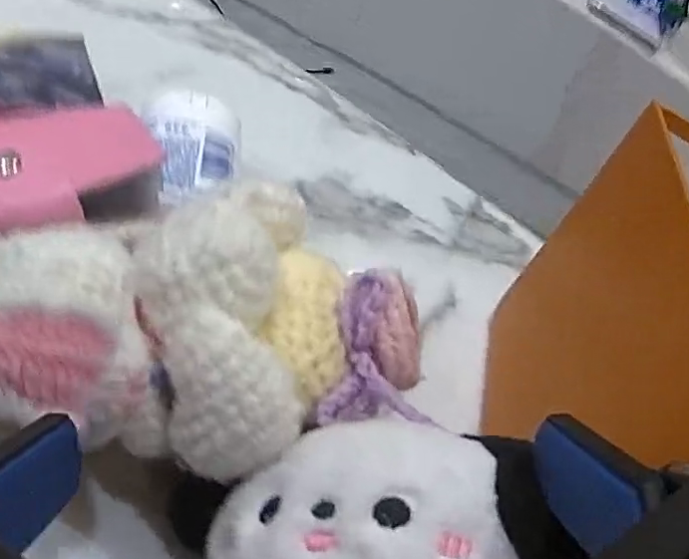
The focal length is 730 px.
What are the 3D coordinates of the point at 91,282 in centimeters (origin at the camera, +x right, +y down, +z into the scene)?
(-6.1, 0.1, 17.4)

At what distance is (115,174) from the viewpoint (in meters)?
0.206

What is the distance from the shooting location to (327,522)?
144 millimetres

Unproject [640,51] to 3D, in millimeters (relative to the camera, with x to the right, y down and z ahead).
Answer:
(500, -376, 1148)

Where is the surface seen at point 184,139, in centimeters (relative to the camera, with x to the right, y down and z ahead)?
(-6.0, -5.2, 27.4)

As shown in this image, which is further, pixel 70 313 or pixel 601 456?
pixel 70 313

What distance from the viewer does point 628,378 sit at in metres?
0.185

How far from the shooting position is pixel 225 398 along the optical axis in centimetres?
15.6

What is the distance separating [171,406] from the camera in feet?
0.556

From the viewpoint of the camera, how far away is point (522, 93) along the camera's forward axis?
1.257m

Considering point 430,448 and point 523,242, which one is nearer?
point 430,448

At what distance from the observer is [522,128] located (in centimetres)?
129.1

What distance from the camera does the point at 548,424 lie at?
0.129 meters

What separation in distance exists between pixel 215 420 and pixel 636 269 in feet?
0.416

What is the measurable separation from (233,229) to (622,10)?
4.182 ft

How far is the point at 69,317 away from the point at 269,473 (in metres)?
0.057

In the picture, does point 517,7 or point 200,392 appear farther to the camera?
point 517,7

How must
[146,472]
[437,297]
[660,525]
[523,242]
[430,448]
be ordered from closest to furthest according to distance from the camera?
1. [660,525]
2. [430,448]
3. [146,472]
4. [437,297]
5. [523,242]

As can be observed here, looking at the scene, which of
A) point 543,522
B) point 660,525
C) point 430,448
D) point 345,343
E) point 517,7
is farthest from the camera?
point 517,7

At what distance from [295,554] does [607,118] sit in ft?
4.028

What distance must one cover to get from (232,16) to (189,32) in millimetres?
967

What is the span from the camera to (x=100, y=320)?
0.160m

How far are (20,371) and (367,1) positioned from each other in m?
1.220
